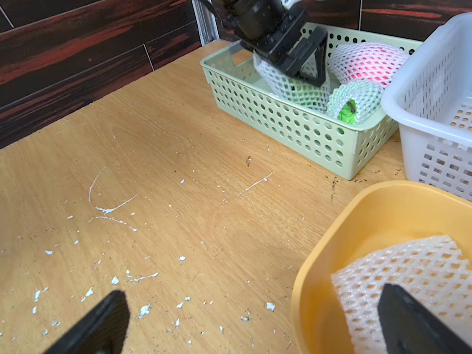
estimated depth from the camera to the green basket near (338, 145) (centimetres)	30
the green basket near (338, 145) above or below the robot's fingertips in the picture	above
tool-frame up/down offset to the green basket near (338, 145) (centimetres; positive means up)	-4
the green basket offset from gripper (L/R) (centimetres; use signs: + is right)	10
